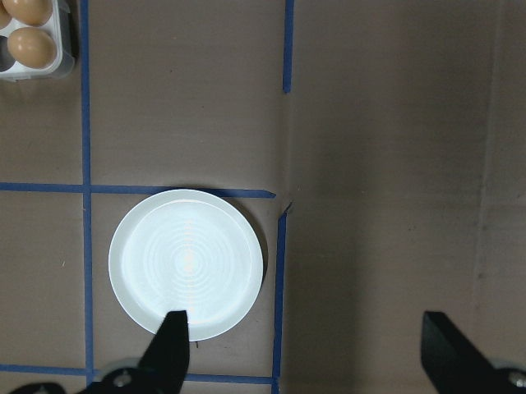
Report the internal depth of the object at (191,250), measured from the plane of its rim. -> 0.4 inches
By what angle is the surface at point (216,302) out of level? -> 2°
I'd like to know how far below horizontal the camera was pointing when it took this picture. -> 84°
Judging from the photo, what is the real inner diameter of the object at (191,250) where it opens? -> 6.7 inches
